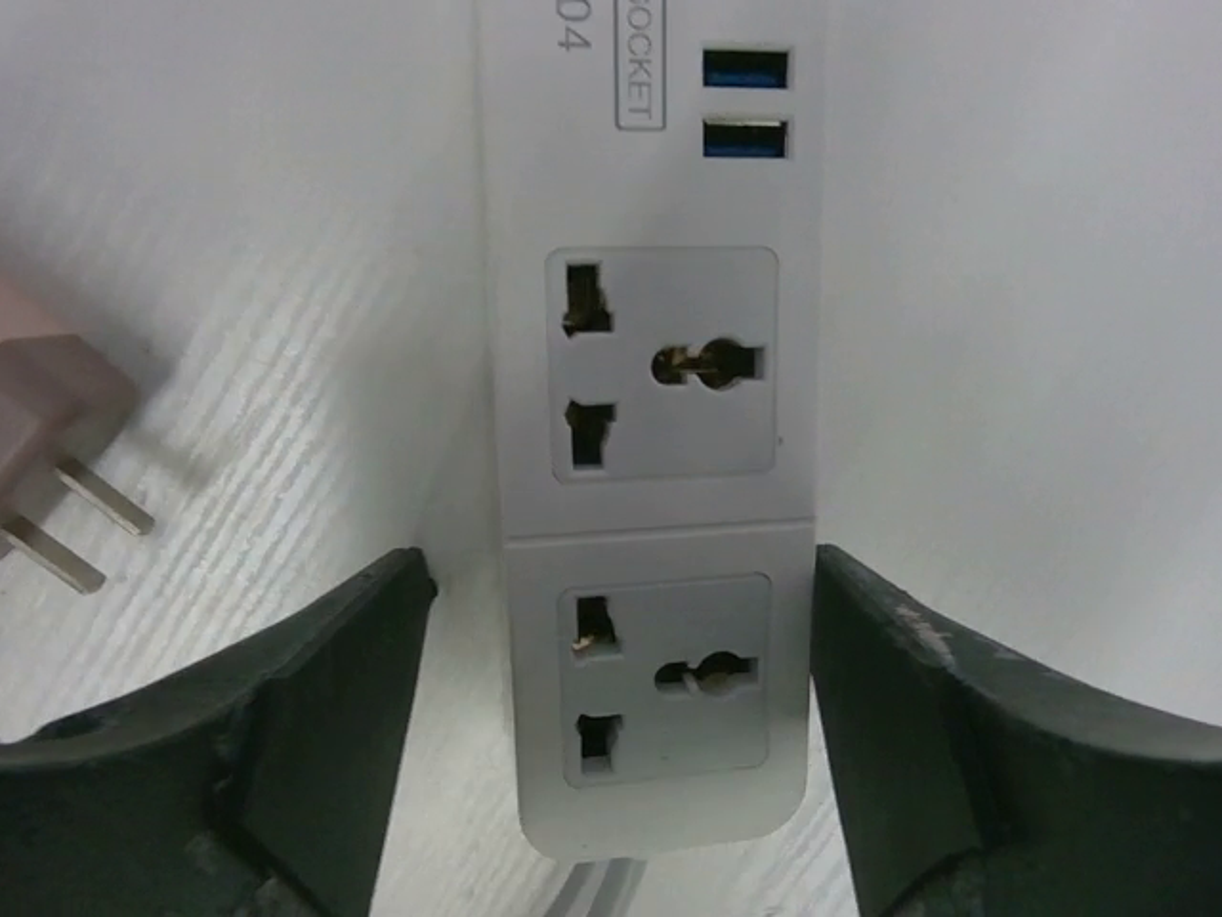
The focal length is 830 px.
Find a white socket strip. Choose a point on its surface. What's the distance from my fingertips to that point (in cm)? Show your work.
Where the fingertips would meet: pixel (613, 565), depth ≈ 14.9 cm
White socket strip: pixel (653, 96), depth ≈ 11.0 cm
Forward = object depth − fingertip depth = 11.0 − 14.9 = -3.9 cm
Right of the fingertips ≈ 0.6 cm
Down from the fingertips ≈ -6.7 cm
Straight-line distance = √(forward² + right² + down²) = √((-3.9)² + 0.6² + (-6.7)²) = 7.8 cm
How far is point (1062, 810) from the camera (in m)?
0.062
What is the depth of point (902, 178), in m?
0.145
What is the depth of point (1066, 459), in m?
0.161
